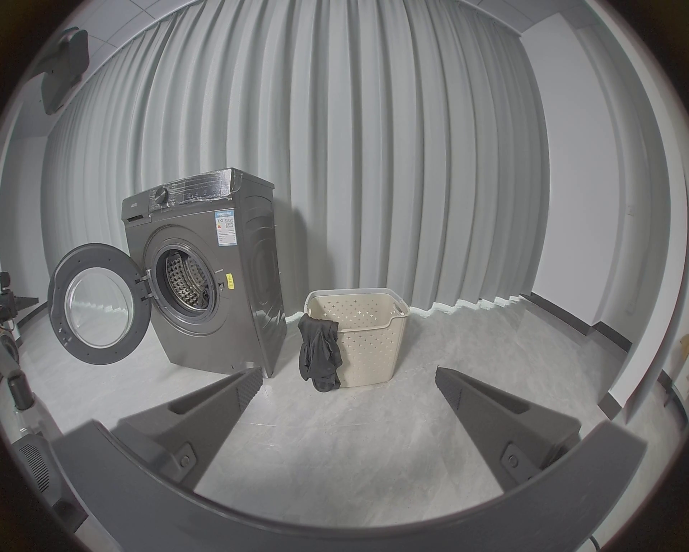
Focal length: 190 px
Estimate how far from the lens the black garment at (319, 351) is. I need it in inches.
22.5 in.
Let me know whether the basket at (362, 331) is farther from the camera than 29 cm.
Yes.
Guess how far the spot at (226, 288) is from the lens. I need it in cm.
58.4 cm.
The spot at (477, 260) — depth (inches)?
48.4 in.
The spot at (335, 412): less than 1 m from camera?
Yes.
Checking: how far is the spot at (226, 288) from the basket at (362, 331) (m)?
0.504 m.
